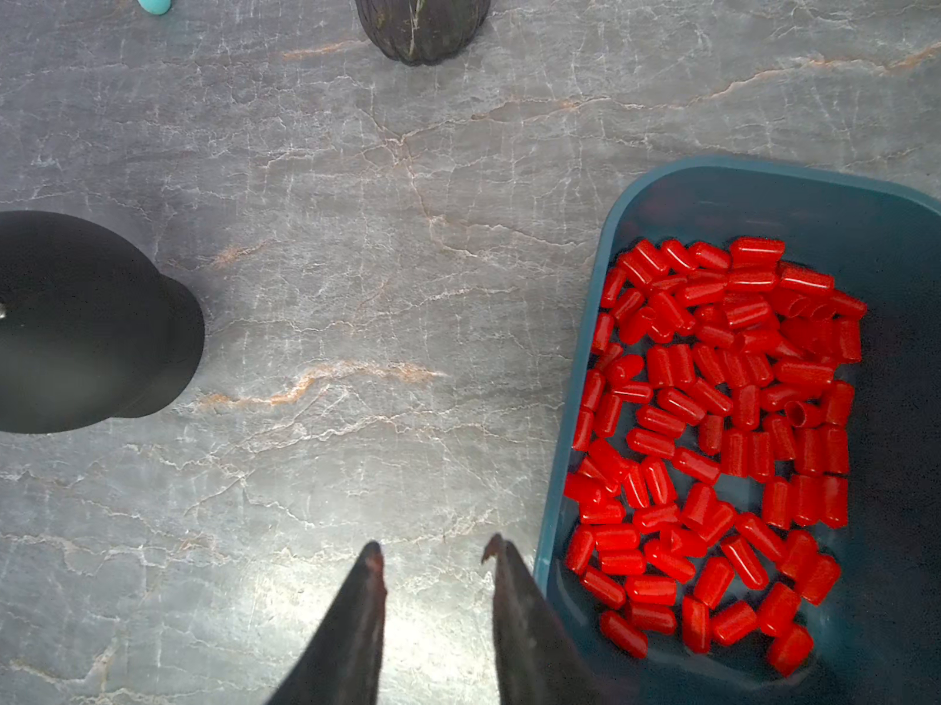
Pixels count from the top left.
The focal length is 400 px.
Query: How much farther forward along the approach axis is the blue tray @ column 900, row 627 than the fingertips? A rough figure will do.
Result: About 0.04 m
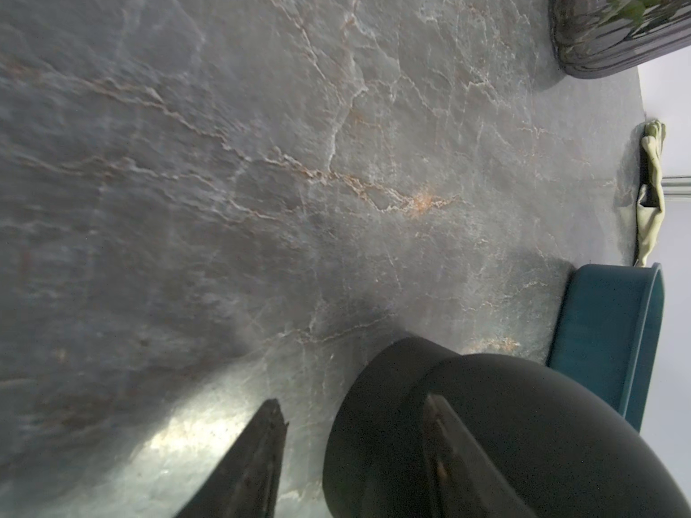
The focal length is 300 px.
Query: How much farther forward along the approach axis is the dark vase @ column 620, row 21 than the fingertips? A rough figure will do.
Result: About 0.20 m
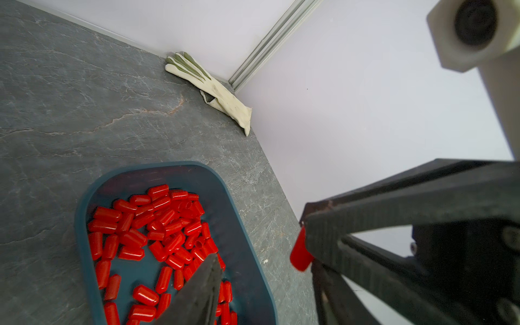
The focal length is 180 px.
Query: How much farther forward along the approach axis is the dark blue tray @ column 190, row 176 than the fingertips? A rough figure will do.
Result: About 0.17 m
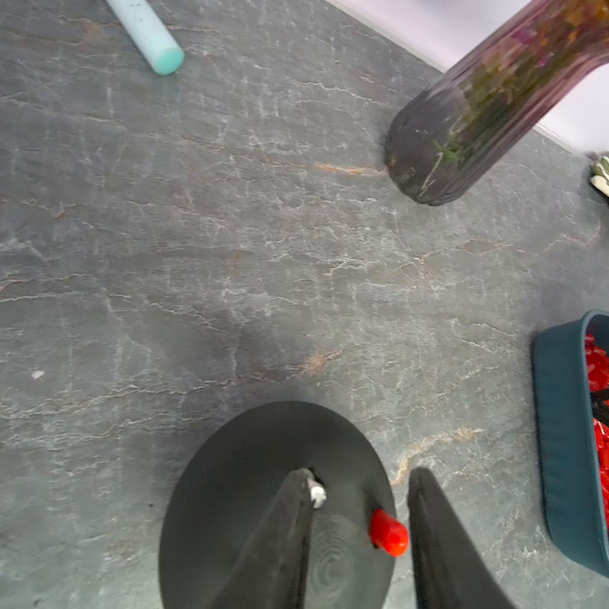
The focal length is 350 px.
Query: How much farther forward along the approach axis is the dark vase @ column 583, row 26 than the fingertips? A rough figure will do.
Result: About 0.20 m
